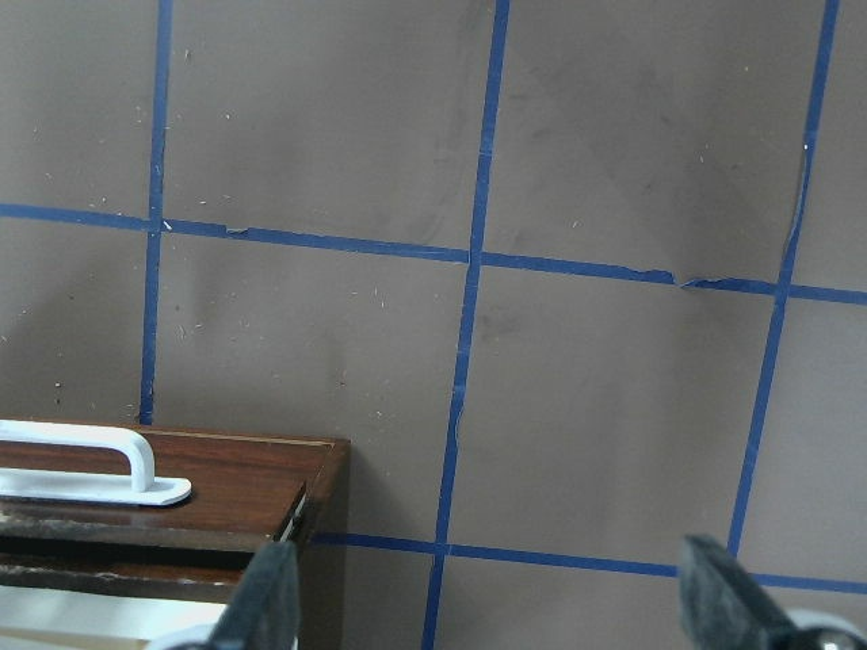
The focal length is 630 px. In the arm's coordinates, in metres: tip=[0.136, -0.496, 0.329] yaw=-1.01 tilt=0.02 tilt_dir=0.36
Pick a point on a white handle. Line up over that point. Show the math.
White handle: pixel (125, 440)
Going straight down, the gripper lands at: (453, 365)
Error right in the picture ≈ -0.197 m
Error up in the picture ≈ -0.022 m
Picture right, in the arm's axes = (cos(yaw), sin(yaw)) = (cos(-1.01), sin(-1.01)) = (0.532, -0.847)
Picture up, in the arm's axes = (-sin(yaw), cos(yaw)) = (0.847, 0.532)
Move = error right · picture right + error up · picture up = -0.197 · (0.532, -0.847) + (-0.022) · (0.847, 0.532) = (-0.123, 0.155) m
Target = tip + move = (0.136, -0.496) + (-0.123, 0.155) = (0.013, -0.341) m
Length of the move = √((-0.123)² + 0.155²) = 0.198 m
Lined up to begin with (within 0.02 m)? 0.198 ≥ 0.02, so no
